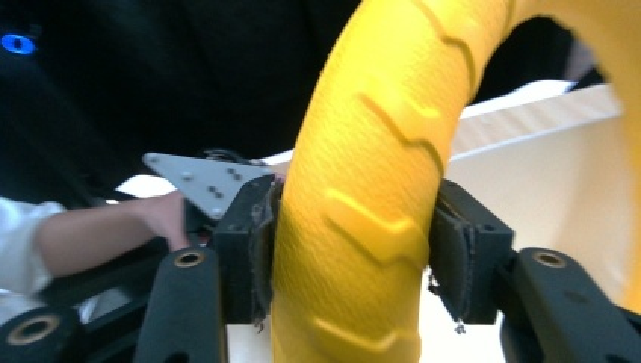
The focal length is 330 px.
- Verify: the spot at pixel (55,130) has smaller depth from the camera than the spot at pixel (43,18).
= no
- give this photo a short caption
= gripper holding a curved yellow object
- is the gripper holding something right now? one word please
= yes
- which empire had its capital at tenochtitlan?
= the aztec empire
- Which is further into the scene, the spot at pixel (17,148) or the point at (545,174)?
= spot at pixel (17,148)
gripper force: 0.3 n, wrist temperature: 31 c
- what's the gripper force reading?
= the gripper force is reading 0.3 n.
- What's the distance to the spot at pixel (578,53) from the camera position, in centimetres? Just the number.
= 118.9
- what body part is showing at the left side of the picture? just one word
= arm
